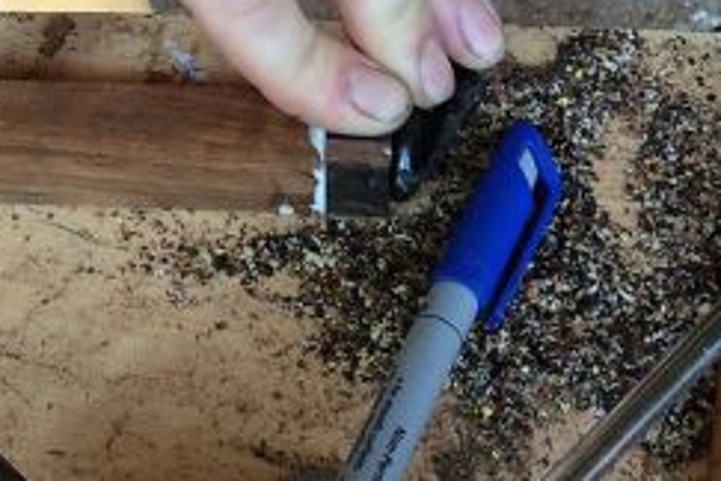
What's the camera depth reading for the blue pen (cm)? Number only.

51.6

Let me know the depth of the pen clip. (Unit: cm) Number only.

55.5

Quick one: depth of the wooden pen blank at (120, 144) (cm)? Number only.

53.8

Tell me how far into the scene point (416, 114) sits, measured from the camera. (Unit: cm) Number only.

53.6

How far into the scene is point (663, 149), counting from the camera (cm)? Number only.

57.4

